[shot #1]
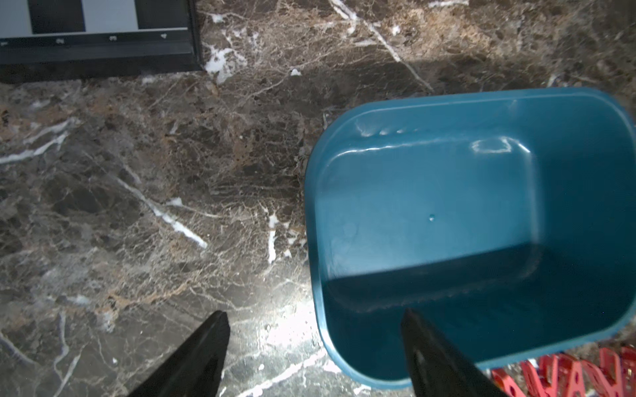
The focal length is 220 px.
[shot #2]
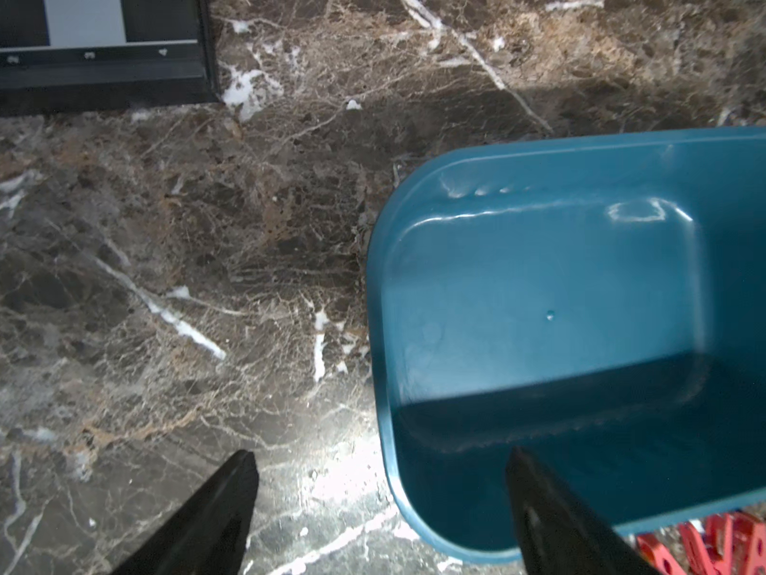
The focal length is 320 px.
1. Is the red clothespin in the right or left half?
right
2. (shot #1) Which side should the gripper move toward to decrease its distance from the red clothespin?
right
